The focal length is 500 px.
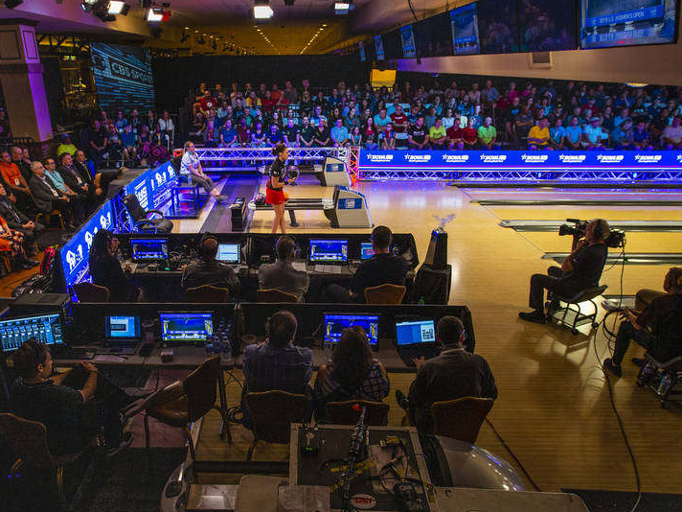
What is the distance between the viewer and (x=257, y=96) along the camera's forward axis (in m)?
17.3

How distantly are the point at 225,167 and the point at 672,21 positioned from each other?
11.9m

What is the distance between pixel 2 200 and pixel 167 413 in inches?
248

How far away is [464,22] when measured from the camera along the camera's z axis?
28.2ft

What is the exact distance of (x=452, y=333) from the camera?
3651mm

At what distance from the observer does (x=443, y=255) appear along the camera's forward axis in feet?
19.3

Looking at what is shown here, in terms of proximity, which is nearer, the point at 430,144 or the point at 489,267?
the point at 489,267

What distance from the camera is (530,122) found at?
15.0m

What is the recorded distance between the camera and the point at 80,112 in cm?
1774

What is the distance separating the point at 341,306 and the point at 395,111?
39.6ft

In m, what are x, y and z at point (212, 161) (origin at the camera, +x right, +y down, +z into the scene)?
(-3.87, -2.81, 14.71)

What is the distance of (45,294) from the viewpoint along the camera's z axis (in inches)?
171

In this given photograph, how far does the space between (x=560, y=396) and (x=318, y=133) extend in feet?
37.6

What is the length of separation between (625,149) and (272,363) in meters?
14.2

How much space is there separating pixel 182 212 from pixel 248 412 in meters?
8.54

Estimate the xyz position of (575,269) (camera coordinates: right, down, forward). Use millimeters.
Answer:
(2735, 176, 6277)

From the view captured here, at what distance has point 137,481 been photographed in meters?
3.67

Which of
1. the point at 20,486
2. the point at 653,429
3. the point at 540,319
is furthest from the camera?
the point at 540,319

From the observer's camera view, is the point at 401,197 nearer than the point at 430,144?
Yes

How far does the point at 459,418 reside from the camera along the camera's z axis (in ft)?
11.8

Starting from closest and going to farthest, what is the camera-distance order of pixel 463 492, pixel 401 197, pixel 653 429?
1. pixel 463 492
2. pixel 653 429
3. pixel 401 197

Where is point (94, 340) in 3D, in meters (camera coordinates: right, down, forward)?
(-2.38, 0.82, 4.56)
